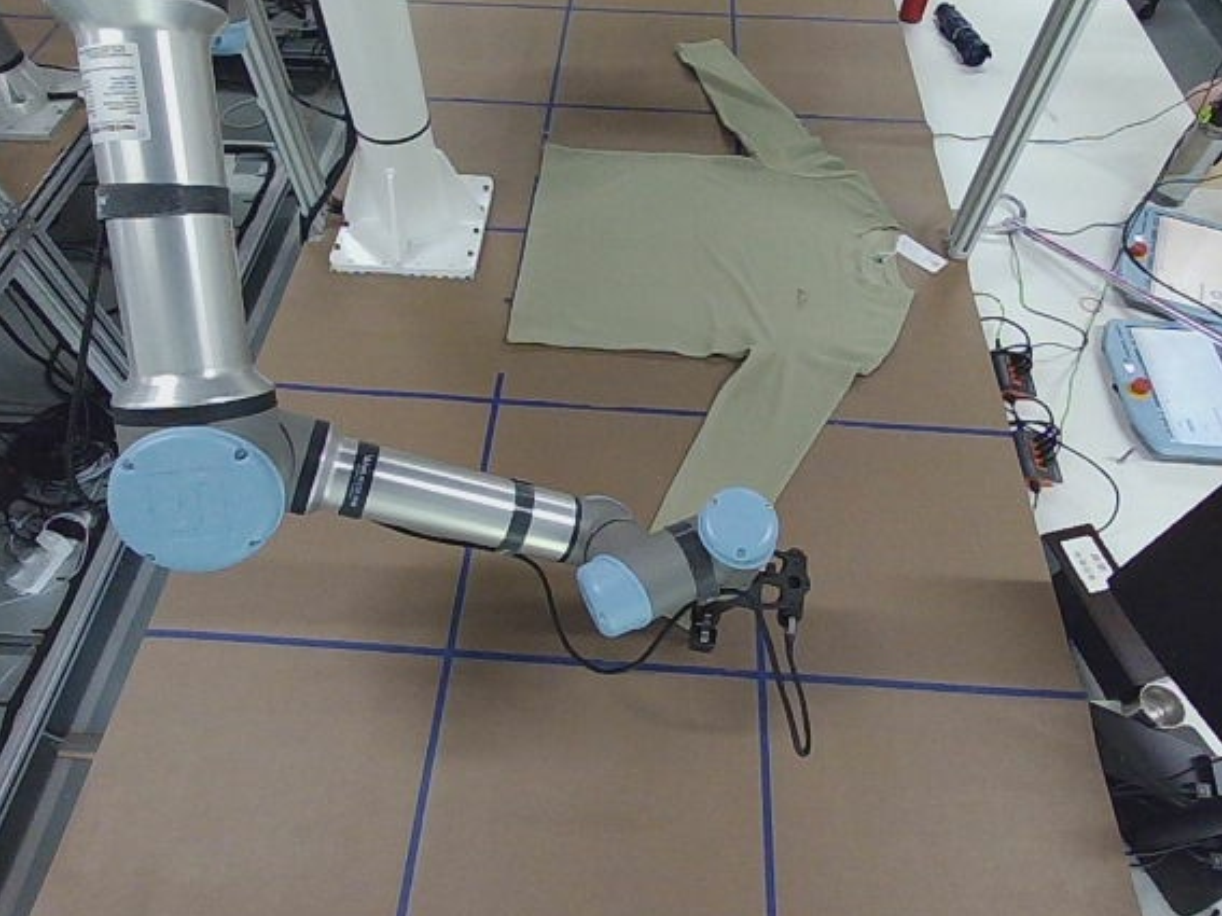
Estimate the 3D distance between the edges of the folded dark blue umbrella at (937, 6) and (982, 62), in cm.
24.8
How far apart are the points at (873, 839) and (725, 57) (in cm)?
160.1
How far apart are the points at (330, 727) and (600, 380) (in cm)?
62.8
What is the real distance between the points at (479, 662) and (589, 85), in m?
1.31
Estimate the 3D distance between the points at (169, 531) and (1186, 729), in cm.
122.7
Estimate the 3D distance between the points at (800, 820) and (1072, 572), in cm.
54.4
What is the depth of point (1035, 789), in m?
0.93
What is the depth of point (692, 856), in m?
0.89
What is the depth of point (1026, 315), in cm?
150.1
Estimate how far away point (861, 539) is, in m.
1.12
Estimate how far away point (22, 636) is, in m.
1.78
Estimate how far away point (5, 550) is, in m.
1.87
